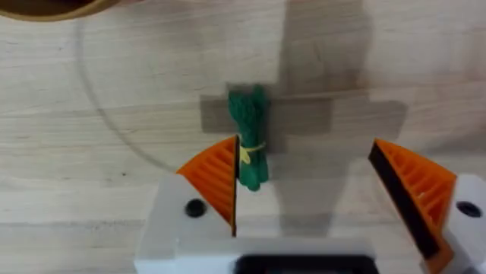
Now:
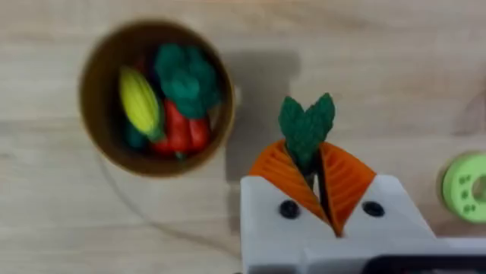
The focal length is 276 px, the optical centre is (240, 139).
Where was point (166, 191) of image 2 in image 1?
[131, 71]
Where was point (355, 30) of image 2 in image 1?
out of view
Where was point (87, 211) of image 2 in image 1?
[42, 100]
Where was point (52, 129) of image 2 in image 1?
out of view
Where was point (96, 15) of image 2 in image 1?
out of view
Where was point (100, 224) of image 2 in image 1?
[62, 115]
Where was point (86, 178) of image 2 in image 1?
[28, 55]
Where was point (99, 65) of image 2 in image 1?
out of view
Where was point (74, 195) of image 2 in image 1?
[21, 79]
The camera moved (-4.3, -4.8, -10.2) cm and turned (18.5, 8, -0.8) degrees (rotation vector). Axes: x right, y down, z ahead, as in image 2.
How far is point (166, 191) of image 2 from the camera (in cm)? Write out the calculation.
In image 1: (131, 71)
Lens distortion: small
Corrected for the turn = (131, 71) rotated by (-18.5, -8, 0.8) degrees = (88, 158)
Parallax in x = 88 - 166 = -78 px
Pixels from centre = 88 - 240 = -152 px
Depth = (focal length * move right - pixels from centre * move ahead) / parallax = (276 * (-4.3) - (-152) * (-10.2)) / (-78) = (-1186.8 - 1550.4) / (-78) = -2737.2 / (-78) = 35.1 cm
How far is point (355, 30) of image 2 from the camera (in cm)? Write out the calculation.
In image 1: out of view, so can't triangulate
Depth ~ 33.7 cm
